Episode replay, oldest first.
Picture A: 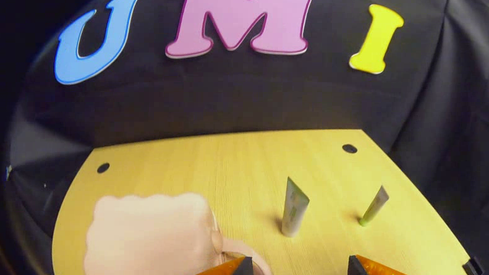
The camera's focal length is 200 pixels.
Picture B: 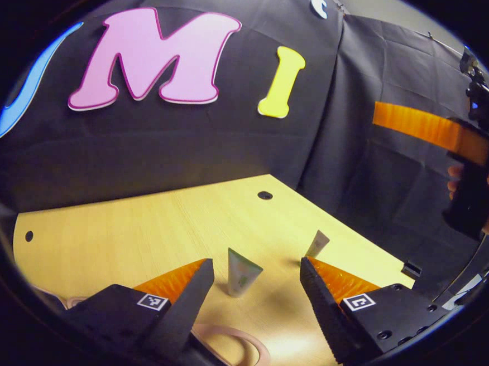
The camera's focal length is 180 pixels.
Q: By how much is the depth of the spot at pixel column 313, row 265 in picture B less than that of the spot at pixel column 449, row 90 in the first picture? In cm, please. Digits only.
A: 35.1
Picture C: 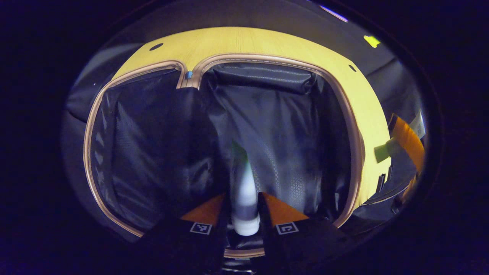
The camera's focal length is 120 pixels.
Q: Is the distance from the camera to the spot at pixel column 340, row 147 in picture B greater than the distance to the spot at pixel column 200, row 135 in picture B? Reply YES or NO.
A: YES
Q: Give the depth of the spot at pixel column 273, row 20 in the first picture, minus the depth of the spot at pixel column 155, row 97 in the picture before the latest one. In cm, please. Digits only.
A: 7.7
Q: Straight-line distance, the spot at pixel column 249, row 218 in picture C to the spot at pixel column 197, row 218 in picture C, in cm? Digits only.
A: 4.3
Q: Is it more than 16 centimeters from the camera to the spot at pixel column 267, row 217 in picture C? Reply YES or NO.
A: NO
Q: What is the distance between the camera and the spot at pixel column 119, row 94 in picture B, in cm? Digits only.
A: 27.1
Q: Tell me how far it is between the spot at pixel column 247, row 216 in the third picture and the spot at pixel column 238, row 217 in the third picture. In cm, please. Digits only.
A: 0.8
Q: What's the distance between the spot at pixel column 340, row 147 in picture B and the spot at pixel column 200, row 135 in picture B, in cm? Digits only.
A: 66.6
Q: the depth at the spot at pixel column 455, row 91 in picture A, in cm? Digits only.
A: 43.8
